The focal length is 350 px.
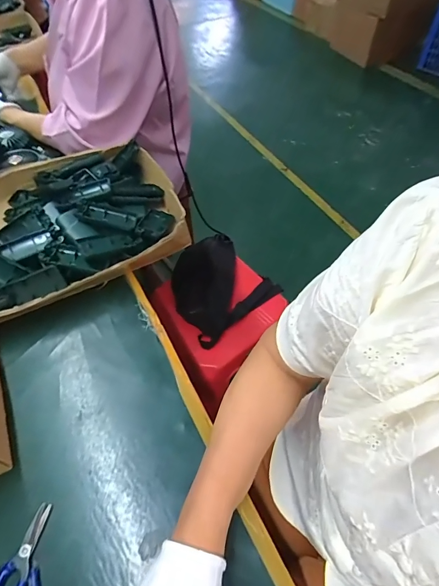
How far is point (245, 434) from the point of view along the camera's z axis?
367 millimetres

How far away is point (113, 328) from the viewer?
1.579ft

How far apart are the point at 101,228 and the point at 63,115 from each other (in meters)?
0.300

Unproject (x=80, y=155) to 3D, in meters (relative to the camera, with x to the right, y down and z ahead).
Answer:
(-0.266, -0.262, 0.659)

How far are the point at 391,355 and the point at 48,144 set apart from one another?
30.96 inches

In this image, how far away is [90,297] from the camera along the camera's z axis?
20.78 inches

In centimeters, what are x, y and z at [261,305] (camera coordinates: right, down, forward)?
(10.0, 2.9, 81.8)

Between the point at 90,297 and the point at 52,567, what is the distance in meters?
0.323

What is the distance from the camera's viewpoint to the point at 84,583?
0.333 meters

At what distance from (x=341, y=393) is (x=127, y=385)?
0.266 m

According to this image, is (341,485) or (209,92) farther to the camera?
(209,92)

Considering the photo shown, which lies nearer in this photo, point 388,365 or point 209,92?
point 388,365

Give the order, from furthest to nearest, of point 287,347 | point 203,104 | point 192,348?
point 203,104 > point 192,348 > point 287,347

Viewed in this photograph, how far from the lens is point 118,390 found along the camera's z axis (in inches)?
17.04

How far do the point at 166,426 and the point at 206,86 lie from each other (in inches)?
103.72

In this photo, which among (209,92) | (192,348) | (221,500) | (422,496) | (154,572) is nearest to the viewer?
(422,496)

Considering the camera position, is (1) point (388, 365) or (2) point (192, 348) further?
(2) point (192, 348)

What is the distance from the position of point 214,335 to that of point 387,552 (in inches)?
21.34

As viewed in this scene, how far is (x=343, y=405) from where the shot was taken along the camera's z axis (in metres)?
0.293

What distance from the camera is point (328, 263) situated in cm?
191.7

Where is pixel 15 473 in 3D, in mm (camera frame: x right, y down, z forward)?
(-223, 197, 380)

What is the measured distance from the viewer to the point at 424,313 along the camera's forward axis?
0.748 feet

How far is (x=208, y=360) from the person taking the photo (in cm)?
74.8
